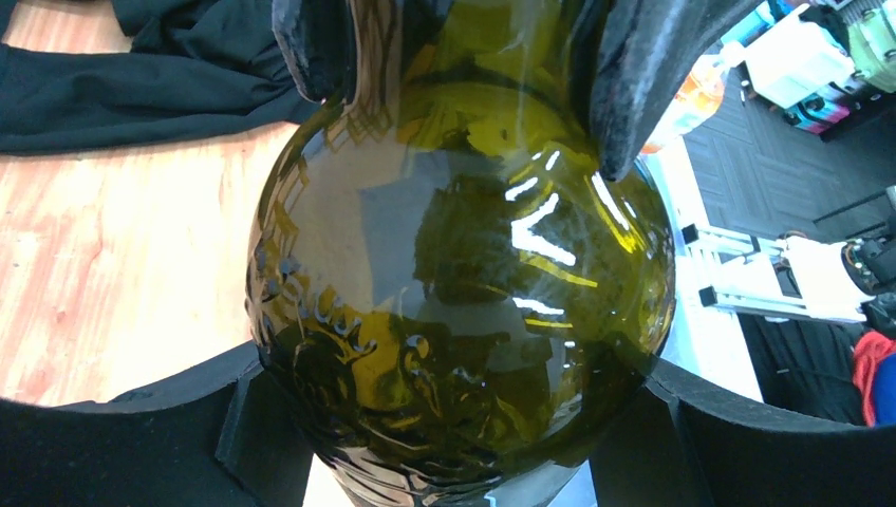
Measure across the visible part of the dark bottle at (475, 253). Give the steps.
Physical span ≈ 7.8 cm
Endpoints: (250, 253), (672, 253)
Span in the image = 672 − 250 = 422 px
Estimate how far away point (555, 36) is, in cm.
6.0
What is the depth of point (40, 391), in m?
0.328
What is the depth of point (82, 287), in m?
0.362
